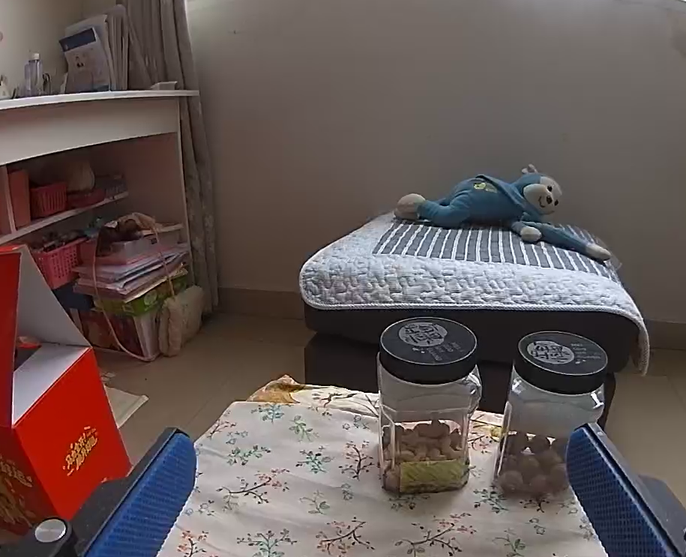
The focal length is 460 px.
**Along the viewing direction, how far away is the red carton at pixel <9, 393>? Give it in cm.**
Roughly 51.1cm

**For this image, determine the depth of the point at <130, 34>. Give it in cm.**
Roughly 114.9cm

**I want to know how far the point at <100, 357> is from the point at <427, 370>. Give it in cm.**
Roughly 121.0cm

